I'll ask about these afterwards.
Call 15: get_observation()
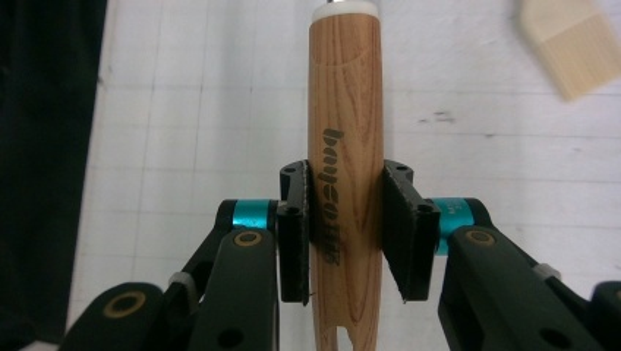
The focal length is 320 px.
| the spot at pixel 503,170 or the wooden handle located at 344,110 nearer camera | The wooden handle located at 344,110. |
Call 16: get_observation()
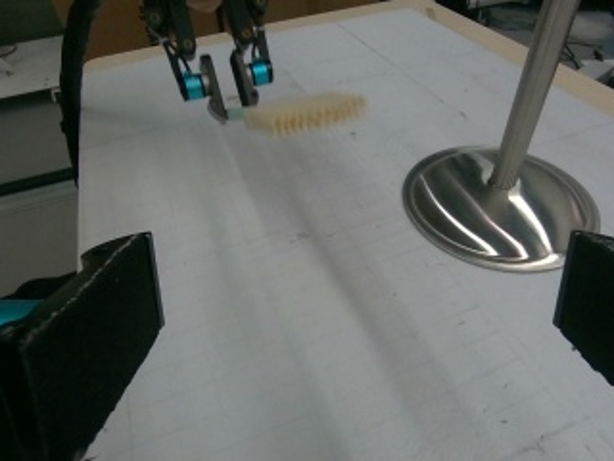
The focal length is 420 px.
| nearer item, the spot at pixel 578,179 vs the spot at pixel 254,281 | The spot at pixel 254,281. |
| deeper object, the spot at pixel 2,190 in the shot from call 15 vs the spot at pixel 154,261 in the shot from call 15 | The spot at pixel 2,190 in the shot from call 15. |
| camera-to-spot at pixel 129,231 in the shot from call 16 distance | 33.3 centimetres. |
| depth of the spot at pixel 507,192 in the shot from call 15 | 13.7 centimetres. |
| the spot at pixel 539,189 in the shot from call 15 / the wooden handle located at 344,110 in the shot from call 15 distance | 10.8 centimetres. |
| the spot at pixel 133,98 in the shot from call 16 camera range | 49.4 centimetres. |
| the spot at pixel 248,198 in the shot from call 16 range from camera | 35.2 centimetres. |
